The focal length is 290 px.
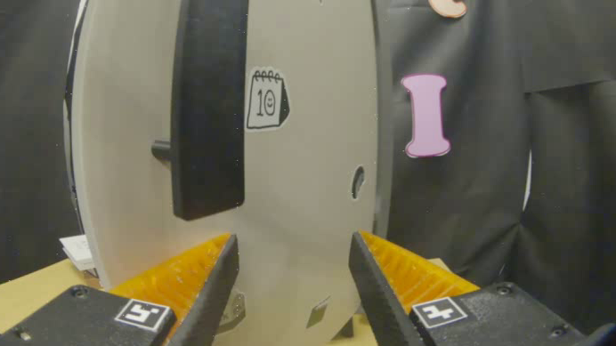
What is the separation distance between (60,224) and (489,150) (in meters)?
1.62

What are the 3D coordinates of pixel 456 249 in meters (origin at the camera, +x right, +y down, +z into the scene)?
(0.557, 0.356, 0.945)

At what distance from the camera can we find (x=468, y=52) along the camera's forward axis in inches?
30.69

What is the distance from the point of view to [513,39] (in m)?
0.74

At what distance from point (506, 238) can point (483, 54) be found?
0.80 meters

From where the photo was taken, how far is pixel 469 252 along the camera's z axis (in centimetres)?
94.2

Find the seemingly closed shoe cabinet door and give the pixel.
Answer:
(295, 68)

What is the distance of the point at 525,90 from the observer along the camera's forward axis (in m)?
0.78

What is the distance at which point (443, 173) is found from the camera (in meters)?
0.89

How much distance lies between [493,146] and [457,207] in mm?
273

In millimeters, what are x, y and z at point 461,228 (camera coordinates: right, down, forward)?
(557, 255, 922)

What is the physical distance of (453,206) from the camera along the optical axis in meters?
0.91

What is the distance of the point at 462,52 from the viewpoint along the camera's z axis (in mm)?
783

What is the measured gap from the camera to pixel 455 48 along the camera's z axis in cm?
78.2

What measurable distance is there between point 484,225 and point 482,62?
668mm
